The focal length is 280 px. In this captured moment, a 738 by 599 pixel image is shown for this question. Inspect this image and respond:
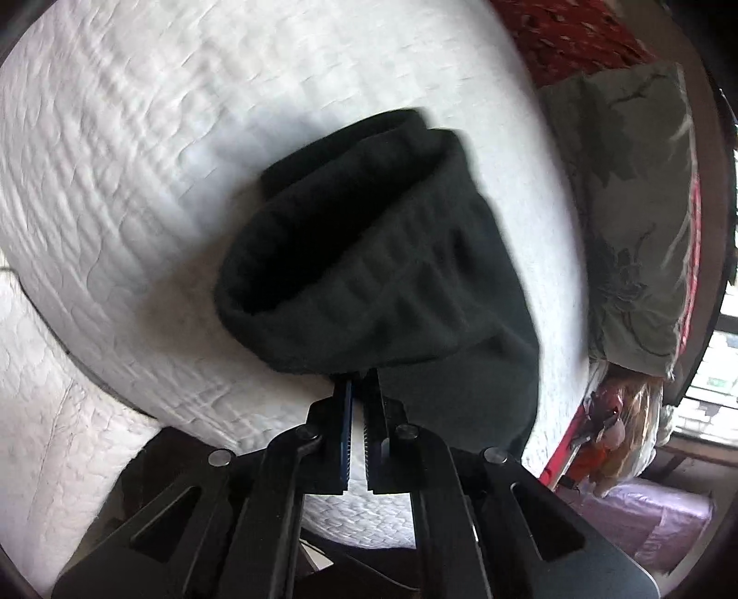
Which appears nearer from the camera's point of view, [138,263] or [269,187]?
[138,263]

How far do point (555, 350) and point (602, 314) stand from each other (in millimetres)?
194

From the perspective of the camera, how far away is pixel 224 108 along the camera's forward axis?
0.276 ft

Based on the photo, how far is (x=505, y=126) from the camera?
0.619ft

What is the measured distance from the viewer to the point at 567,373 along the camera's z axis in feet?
1.252

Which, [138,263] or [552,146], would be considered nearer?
[138,263]

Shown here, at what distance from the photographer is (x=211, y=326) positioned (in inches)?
3.89

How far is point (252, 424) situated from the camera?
0.116 metres

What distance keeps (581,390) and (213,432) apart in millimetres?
745

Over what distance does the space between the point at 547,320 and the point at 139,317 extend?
0.356 metres

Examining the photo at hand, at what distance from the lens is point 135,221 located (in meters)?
0.076

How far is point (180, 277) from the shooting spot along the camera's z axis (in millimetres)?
89

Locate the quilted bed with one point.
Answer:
[139,139]

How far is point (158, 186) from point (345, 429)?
0.108m

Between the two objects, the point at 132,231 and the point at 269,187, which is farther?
the point at 269,187

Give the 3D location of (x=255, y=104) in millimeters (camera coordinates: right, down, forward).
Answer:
(-44, -82, 90)

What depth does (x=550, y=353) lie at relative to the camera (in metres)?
0.304

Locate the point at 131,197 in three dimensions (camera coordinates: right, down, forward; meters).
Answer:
(-0.084, -0.038, 0.073)
